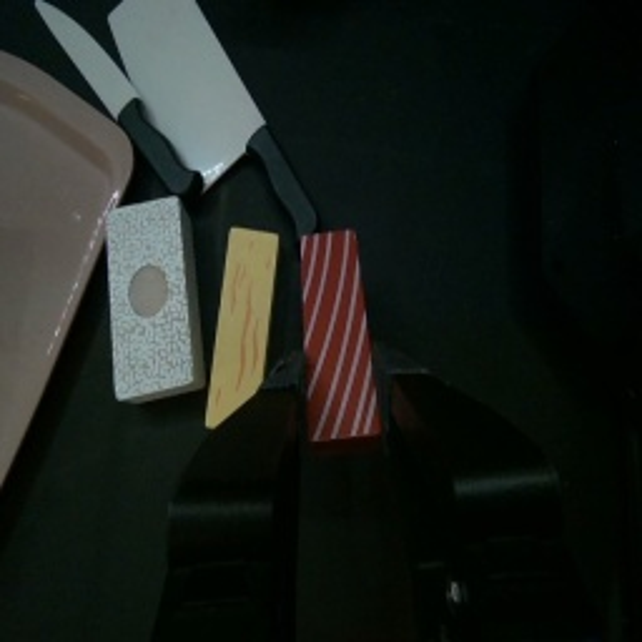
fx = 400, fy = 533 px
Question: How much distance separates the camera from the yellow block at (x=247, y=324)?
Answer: 17.5 centimeters

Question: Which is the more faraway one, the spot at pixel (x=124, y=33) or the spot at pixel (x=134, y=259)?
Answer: the spot at pixel (x=124, y=33)

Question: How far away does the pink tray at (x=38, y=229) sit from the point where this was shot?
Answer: 19.3 centimeters

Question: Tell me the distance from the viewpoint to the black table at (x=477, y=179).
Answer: 19.8 centimeters

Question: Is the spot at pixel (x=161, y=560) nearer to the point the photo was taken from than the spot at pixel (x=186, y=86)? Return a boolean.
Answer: true

